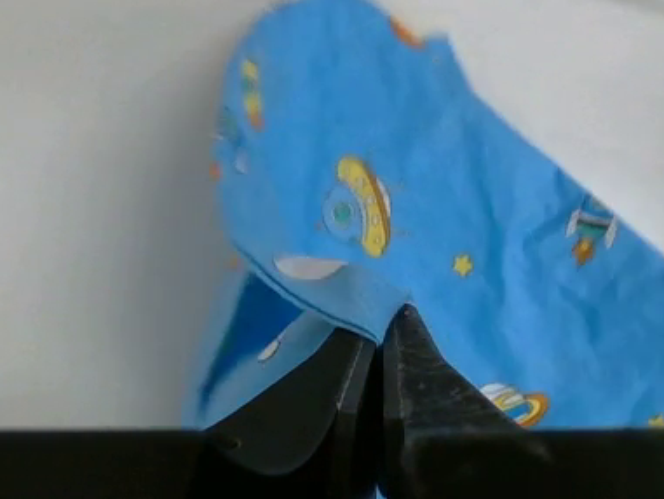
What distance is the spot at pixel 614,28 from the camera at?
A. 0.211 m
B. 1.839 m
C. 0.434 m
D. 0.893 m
C
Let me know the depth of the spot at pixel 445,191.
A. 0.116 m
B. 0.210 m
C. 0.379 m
C
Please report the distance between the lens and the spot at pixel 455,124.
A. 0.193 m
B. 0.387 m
B
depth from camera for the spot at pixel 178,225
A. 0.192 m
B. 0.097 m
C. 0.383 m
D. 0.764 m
C
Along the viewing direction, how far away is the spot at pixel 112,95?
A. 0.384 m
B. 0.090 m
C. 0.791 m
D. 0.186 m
A
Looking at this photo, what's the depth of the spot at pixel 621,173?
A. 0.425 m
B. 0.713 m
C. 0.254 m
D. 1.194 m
A
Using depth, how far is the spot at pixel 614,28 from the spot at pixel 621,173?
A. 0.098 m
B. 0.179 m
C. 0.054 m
A
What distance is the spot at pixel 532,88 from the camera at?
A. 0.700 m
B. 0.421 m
B
